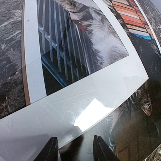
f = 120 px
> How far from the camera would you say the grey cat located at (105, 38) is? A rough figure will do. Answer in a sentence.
The camera sees the grey cat located at (105, 38) at a depth of 0.15 m.
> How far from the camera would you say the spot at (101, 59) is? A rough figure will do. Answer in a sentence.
The camera sees the spot at (101, 59) at a depth of 0.14 m.
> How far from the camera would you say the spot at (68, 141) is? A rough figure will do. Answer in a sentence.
The camera sees the spot at (68, 141) at a depth of 0.10 m.
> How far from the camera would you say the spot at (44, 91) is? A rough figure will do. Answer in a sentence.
The camera sees the spot at (44, 91) at a depth of 0.10 m.
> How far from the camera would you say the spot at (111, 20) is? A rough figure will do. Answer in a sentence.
The camera sees the spot at (111, 20) at a depth of 0.17 m.
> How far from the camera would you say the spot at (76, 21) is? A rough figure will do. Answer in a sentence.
The camera sees the spot at (76, 21) at a depth of 0.14 m.
